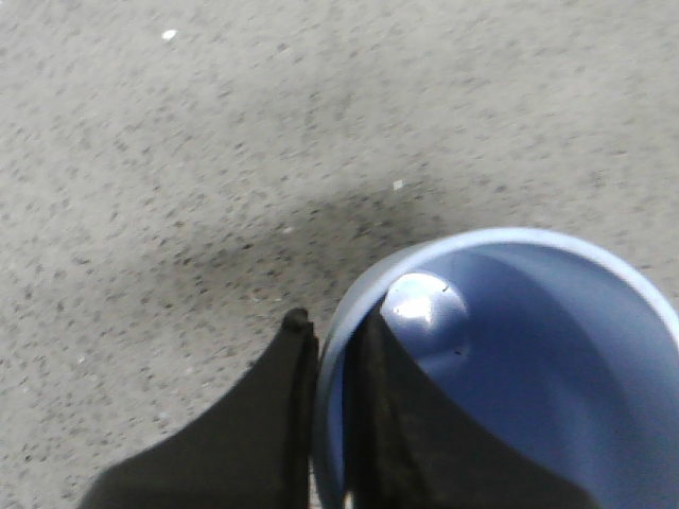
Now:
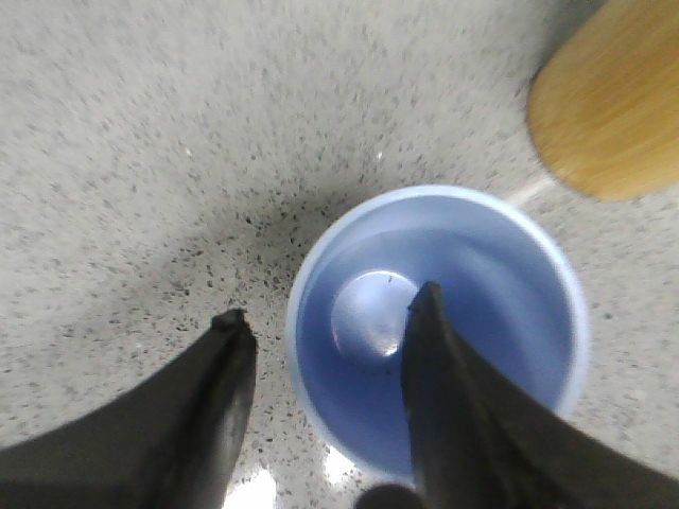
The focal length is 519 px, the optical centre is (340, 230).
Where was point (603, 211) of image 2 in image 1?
out of view
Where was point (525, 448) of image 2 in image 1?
on the gripper
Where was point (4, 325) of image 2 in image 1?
[426, 156]
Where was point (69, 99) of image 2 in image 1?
out of view
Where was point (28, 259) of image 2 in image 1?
[462, 103]
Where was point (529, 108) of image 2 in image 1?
out of view
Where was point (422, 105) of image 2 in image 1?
out of view
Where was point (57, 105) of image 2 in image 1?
out of view
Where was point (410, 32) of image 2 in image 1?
out of view
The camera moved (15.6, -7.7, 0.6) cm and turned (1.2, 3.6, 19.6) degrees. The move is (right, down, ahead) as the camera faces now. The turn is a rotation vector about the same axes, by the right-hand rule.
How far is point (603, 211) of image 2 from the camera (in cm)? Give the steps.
In image 1: out of view, so can't triangulate
Depth by eye ~ 25.2 cm
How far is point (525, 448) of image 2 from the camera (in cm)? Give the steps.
In image 1: it moves with the camera, so can't triangulate
Depth by eye ~ 7.0 cm
